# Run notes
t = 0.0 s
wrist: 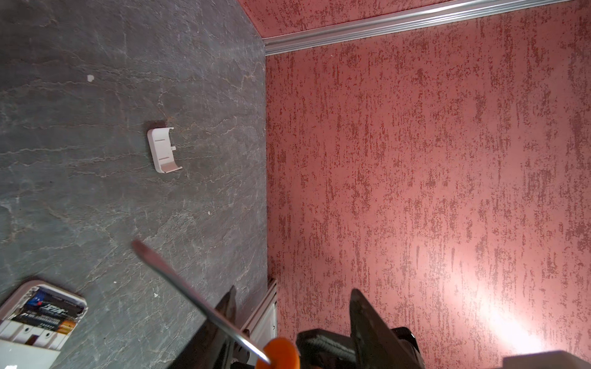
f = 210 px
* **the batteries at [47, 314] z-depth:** 17.0 cm
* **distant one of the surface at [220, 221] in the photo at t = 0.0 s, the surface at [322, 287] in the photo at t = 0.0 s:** The surface at [322, 287] in the photo at t = 0.0 s
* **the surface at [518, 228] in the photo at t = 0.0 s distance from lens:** 53.8 cm
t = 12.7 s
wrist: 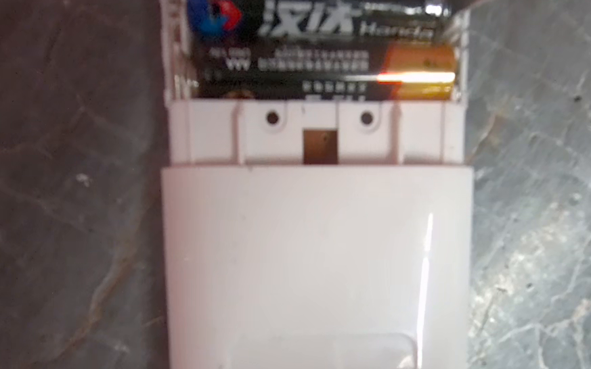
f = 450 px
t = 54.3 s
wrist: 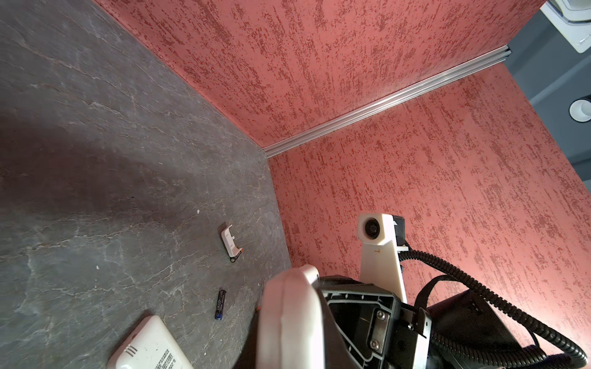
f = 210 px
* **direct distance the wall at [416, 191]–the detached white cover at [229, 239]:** 66.0 cm
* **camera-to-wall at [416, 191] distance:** 74.6 cm
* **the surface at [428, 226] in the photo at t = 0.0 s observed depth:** 59.2 cm
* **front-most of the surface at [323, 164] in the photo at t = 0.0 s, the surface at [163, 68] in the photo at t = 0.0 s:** The surface at [163, 68] in the photo at t = 0.0 s
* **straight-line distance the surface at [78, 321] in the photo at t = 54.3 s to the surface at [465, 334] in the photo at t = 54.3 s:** 35.0 cm
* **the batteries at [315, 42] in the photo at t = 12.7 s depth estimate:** 8.0 cm
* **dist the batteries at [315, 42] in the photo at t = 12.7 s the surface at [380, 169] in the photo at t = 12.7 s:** 2.3 cm
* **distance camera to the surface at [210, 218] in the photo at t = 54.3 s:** 40.3 cm
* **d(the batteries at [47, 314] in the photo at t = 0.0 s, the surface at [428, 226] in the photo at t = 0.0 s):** 72.4 cm
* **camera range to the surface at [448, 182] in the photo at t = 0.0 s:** 57.5 cm
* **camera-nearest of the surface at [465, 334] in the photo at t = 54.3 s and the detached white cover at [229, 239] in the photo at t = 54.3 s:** The surface at [465, 334] in the photo at t = 54.3 s
